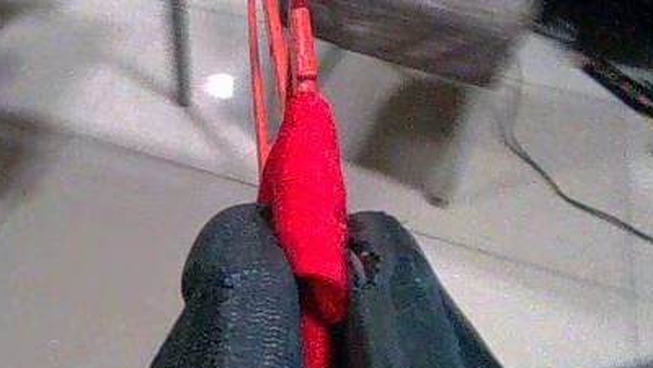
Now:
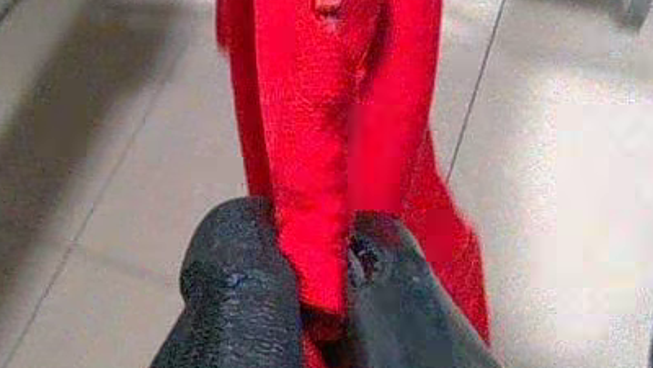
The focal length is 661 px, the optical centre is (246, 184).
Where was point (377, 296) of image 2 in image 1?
on the gripper
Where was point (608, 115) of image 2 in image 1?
hidden
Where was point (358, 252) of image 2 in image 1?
on the gripper
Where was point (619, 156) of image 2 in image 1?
hidden
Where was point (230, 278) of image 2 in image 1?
on the gripper
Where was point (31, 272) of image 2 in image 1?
out of view
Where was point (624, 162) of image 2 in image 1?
hidden
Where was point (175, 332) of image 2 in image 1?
on the gripper
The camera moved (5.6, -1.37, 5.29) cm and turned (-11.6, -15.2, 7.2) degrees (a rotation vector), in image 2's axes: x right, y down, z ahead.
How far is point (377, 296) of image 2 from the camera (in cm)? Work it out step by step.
In image 1: it moves with the camera, so can't triangulate
Depth by eye ≈ 6.8 cm
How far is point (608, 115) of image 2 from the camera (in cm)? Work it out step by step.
In image 1: hidden, so can't triangulate
Depth by eye ≈ 98.2 cm
